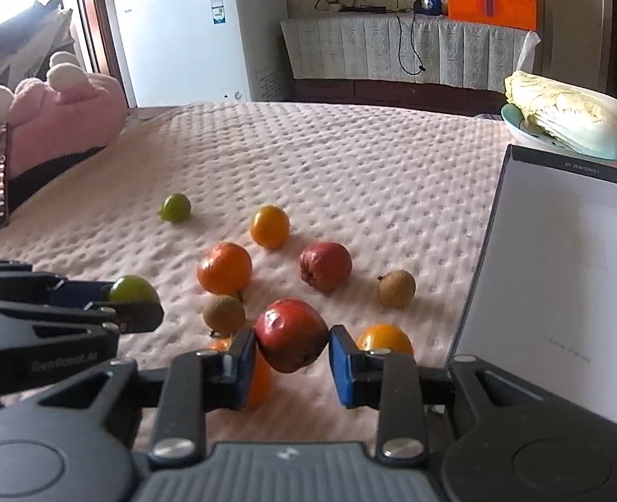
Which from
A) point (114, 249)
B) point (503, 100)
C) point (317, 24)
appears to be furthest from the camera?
point (317, 24)

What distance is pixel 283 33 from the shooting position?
1942mm

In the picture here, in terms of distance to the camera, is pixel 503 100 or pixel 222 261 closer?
pixel 222 261

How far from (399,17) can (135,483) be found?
1894 millimetres

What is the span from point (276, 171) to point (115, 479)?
1.320 ft

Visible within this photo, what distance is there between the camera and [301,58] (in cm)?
184.4

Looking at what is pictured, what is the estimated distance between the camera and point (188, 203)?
1.173ft

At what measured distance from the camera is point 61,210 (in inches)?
16.07

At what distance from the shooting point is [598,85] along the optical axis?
1.537 meters

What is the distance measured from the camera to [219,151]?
1.608 ft

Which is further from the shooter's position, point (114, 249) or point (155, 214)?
point (155, 214)

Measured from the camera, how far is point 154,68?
190.7 cm

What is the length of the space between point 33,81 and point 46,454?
0.664 meters

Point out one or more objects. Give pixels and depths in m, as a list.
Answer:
- red fruit [292,334]: 0.138 m
- open box [588,316]: 0.216 m

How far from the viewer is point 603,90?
5.049ft

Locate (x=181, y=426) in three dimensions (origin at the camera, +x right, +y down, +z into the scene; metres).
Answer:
(-0.023, 0.032, 0.063)

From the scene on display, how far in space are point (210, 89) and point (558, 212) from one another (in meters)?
1.917

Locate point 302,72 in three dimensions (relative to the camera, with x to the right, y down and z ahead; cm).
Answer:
(-2.3, -92.7, 189.3)
